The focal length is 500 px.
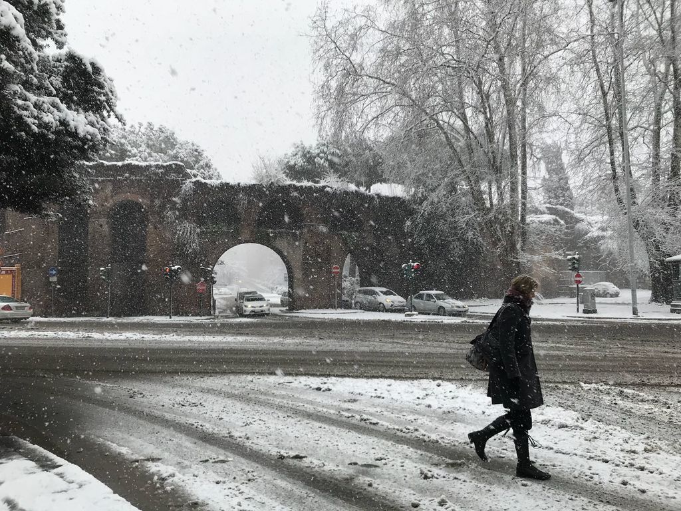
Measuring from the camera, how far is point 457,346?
12.9 meters

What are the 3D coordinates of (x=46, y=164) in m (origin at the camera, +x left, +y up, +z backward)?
(5.12, 1.58, -8.72)

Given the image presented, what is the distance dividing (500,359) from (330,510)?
6.15ft

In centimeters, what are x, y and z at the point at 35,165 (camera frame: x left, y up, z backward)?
(524, 155, -858)

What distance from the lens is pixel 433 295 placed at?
1151 inches

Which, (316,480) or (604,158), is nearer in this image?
(316,480)

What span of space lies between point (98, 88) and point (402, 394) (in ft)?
24.4

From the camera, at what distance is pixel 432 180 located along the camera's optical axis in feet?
92.5

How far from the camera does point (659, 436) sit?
526 cm

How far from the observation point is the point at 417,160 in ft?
84.9

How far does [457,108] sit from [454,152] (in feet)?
7.76

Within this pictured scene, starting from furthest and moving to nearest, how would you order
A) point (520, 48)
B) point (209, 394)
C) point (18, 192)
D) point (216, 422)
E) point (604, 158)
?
point (604, 158)
point (520, 48)
point (18, 192)
point (209, 394)
point (216, 422)

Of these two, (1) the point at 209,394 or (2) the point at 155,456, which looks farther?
(1) the point at 209,394

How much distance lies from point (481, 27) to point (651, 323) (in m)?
14.0

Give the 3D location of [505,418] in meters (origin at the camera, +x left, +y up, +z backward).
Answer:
(-1.46, -1.44, -4.42)

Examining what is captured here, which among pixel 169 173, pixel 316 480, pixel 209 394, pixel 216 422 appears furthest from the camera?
pixel 169 173

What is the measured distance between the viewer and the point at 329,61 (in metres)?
23.8

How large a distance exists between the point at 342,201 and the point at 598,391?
2904cm

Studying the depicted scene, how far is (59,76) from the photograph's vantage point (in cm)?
861

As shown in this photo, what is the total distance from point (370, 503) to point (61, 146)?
7.77m

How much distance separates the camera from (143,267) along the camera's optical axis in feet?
107

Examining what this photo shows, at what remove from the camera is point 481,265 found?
39.2 metres

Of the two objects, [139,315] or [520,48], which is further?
[139,315]
